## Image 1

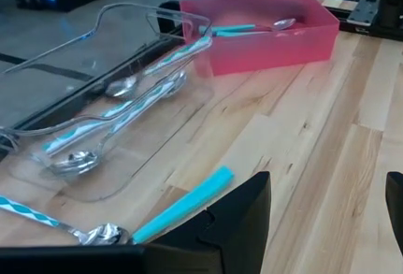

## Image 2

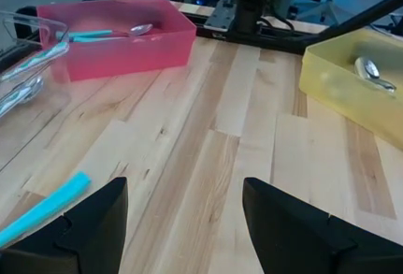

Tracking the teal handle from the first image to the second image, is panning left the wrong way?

no

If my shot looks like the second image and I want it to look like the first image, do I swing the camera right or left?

left

